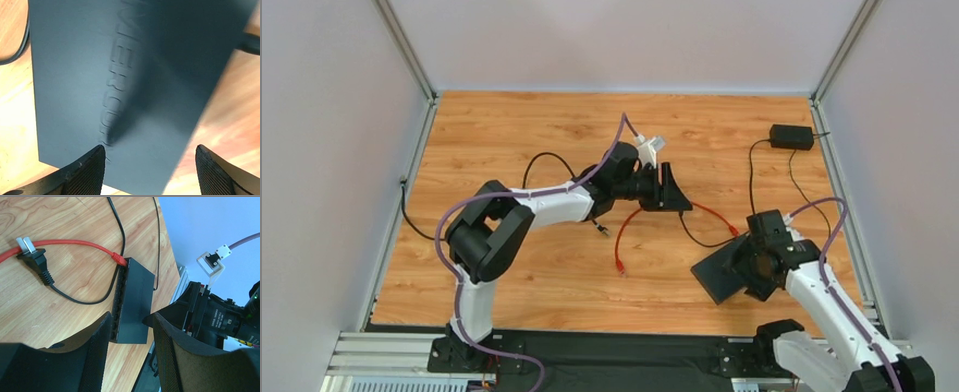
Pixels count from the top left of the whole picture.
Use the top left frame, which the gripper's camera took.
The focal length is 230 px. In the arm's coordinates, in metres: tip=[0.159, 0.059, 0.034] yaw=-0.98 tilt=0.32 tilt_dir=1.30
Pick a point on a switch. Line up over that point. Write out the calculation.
Switch: pixel (125, 68)
Going straight down, the gripper lands at: (151, 151)
Offset right in the image ~ -0.013 m
Offset up in the image ~ 0.056 m
Image right, in the arm's axes = (cos(yaw), sin(yaw)) = (cos(-0.98), sin(-0.98)) = (0.557, -0.830)
Image up, in the arm's axes = (-sin(yaw), cos(yaw)) = (0.830, 0.557)
Move = offset right * image right + offset up * image up = -0.013 * (0.557, -0.830) + 0.056 * (0.830, 0.557) = (0.039, 0.042) m
Goal = tip + move = (0.159, 0.059) + (0.039, 0.042) = (0.198, 0.101) m
Length of the move = sqrt(0.039**2 + 0.042**2) = 0.057 m
Lined up before moving (within 0.02 m)? 0.057 >= 0.02, so no
